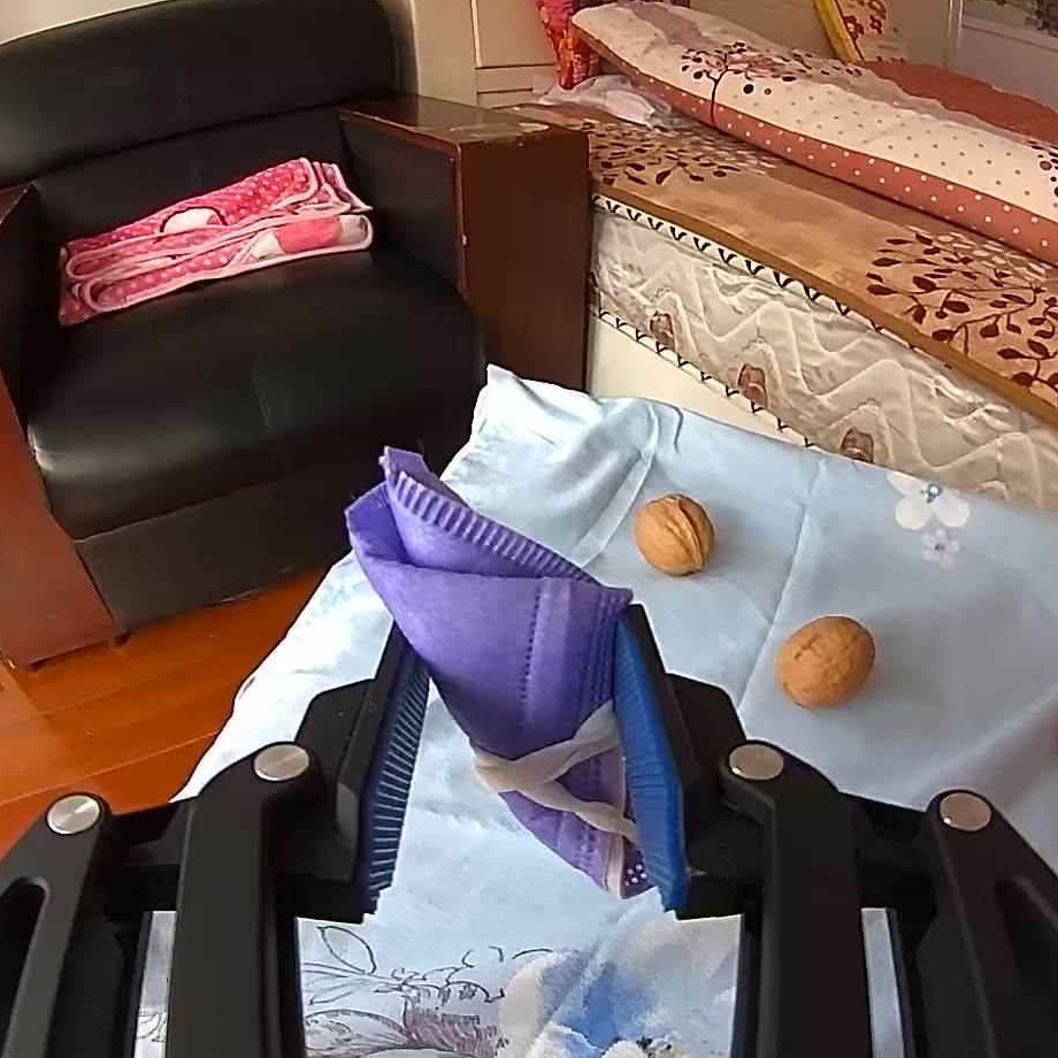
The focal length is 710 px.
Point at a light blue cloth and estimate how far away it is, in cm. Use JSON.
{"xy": [506, 1026], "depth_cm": 15.0}
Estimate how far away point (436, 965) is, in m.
0.166
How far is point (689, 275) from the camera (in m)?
0.799
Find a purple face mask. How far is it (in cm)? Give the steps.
Location: (513, 631)
Edges: (447, 707), (628, 603)
Size in pixels = √((628 - 447)² + (707 - 603)²) = 209 px
Real size ≈ 3.5 cm
Depth = focal length × real size / size in pixels = 710 × 3.5 / 209 = 11.9 cm
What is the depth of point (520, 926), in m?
0.181
